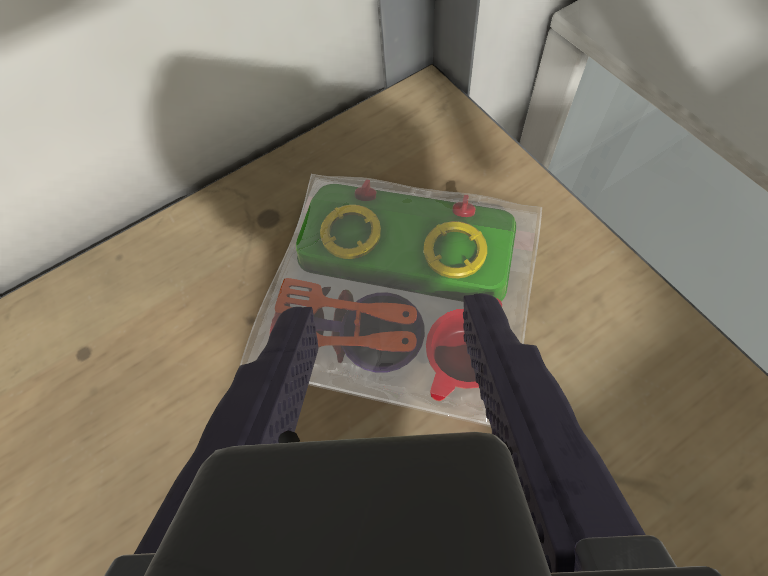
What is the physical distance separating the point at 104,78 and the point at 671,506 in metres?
0.30

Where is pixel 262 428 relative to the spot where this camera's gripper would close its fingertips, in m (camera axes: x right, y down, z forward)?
(-0.028, 0.018, -0.063)

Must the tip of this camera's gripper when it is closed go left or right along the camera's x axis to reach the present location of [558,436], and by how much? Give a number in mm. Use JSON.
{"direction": "right", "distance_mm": 32}

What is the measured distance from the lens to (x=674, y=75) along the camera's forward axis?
315 millimetres

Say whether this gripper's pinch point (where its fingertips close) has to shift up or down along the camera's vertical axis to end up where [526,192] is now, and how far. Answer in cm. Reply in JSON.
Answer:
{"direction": "up", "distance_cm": 6.4}

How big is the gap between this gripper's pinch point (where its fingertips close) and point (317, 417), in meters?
0.07

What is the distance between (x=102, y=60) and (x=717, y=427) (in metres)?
0.30

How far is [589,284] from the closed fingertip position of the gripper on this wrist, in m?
0.12

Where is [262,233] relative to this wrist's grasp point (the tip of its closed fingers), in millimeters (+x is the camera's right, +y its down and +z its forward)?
(-68, -41, 95)

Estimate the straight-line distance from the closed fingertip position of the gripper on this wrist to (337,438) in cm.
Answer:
7.5

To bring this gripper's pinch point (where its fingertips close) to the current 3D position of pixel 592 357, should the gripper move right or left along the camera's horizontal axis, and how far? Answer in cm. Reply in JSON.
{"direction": "right", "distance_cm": 9.3}

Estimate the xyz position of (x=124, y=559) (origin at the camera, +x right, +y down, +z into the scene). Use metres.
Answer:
(-0.039, 0.041, 0.073)

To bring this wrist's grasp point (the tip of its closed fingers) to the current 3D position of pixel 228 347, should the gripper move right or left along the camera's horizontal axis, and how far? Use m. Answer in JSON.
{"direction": "left", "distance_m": 0.077}

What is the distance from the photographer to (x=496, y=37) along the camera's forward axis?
1.113 ft

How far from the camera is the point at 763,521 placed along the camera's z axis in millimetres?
189

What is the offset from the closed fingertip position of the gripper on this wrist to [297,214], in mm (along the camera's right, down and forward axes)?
(-49, -52, 99)

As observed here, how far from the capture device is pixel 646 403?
211 millimetres

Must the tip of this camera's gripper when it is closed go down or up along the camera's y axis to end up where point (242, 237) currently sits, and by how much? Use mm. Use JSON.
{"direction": "up", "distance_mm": 39}

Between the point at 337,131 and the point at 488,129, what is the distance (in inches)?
3.51

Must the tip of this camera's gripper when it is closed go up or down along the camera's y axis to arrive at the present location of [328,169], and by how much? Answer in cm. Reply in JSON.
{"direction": "up", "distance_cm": 8.0}
